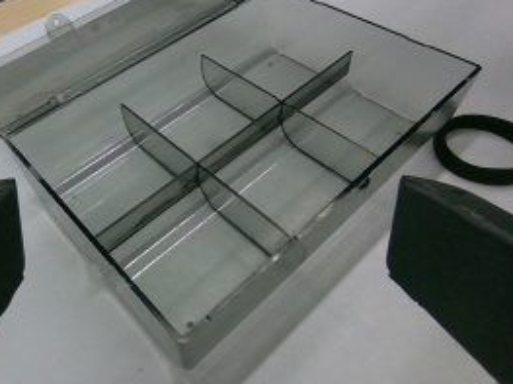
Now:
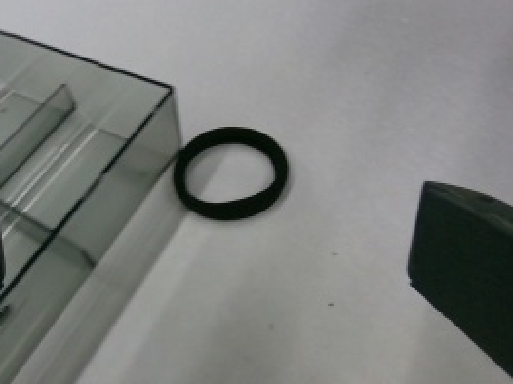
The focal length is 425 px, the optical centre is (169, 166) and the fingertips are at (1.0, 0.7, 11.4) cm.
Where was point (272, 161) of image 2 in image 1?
out of view
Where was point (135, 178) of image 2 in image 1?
[416, 138]
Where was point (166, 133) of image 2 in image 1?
[455, 103]
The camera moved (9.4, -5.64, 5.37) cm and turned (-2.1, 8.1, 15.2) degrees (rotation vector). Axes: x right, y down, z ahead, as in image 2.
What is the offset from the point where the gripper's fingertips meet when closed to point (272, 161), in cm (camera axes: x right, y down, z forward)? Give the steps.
Same point in image 1: out of view, so can't triangulate
Depth by eye: about 17.7 cm
Right of the camera = (x - centre x) * depth / focal length = (272 - 169) * 17.7 / 425 = 4.3 cm
Down from the camera = (y - centre y) * depth / focal length = (161 - 166) * 17.7 / 425 = -0.2 cm
Offset = (right, down, depth) - fingertips = (4.3, -0.2, 17.7) - (1.0, 0.7, 11.4) = (3.3, -0.9, 6.3) cm
Between the fingers? no
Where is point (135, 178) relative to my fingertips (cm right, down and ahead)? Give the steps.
Same point in image 1: (416, 138)
Lens distortion: small
With the camera's turn undone = (416, 138) rotated by (2.1, -8.1, -15.2) degrees = (326, 72)
Shift in x = 326 - 135 = 191 px
Pixels from centre = 326 - 169 = 157 px
Depth = (focal length * move right - pixels from centre * move ahead) / shift = (425 * 9.4 - 157 * 5.37) / 191 = (3995 - 843.09) / 191 = 3151.91 / 191 = 16.5 cm
Right of the camera = (x - centre x) * depth / focal length = (135 - 169) * 16.5 / 425 = -1.3 cm
Down from the camera = (y - centre y) * depth / focal length = (178 - 166) * 16.5 / 425 = 0.5 cm
Offset = (right, down, depth) - fingertips = (-1.3, 0.5, 16.5) - (1.0, 0.7, 11.4) = (-2.3, -0.2, 5.1) cm
Between the fingers? no
